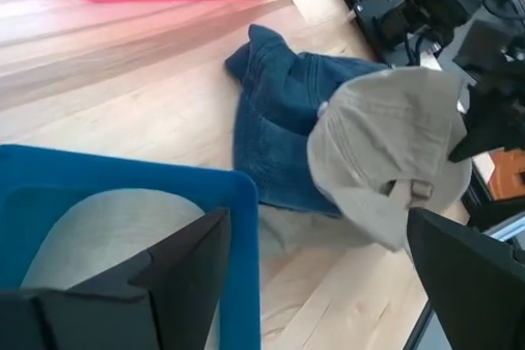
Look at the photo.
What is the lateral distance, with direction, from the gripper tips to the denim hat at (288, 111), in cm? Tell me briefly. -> 1.3 centimeters to the left.
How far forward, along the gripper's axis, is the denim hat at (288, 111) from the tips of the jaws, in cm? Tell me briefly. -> 24.0 centimeters along the approach axis.
